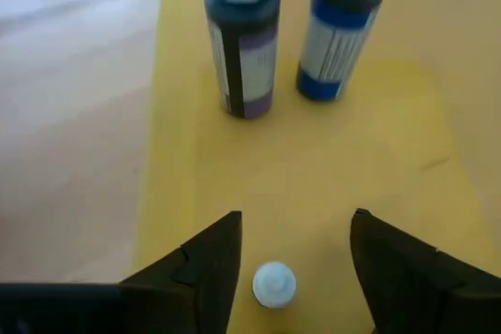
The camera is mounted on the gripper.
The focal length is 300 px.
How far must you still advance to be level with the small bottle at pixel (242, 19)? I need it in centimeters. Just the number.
4.5

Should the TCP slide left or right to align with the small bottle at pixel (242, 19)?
left

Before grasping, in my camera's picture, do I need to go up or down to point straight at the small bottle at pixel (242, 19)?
up

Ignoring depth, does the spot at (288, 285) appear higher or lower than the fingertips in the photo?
lower

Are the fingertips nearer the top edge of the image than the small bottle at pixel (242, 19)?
no

